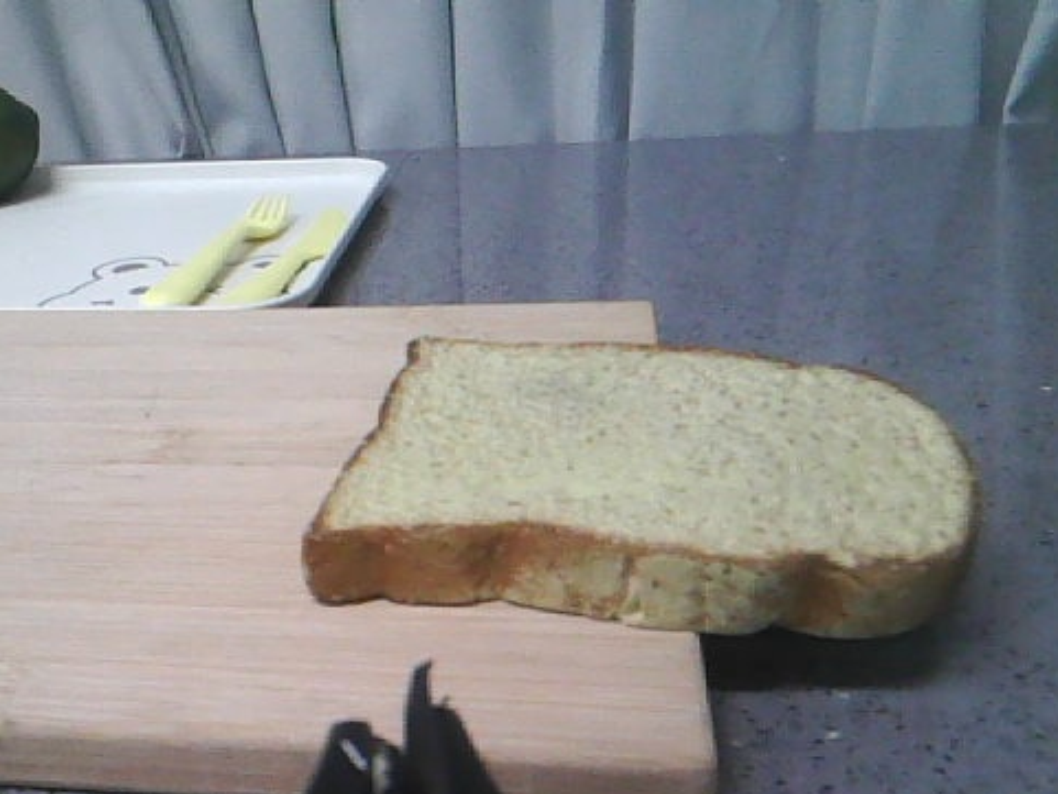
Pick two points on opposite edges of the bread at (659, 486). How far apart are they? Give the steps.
Real size ≈ 13.9 cm
Edges: (348, 462), (975, 512)
Size in pixels = √((975 - 348)² + (512 - 462)²) = 629 px
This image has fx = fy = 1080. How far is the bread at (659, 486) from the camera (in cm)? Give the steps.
Distance from the camera = focal length · real size / size in pixels = 1080 · 13.9 / 629 = 23.9 cm
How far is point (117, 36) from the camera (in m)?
0.737
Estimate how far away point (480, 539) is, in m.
0.233
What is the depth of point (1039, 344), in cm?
38.3
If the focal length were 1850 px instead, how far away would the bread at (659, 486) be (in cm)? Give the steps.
Distance from the camera = focal length · real size / size in pixels = 1850 · 13.9 / 629 = 40.9 cm
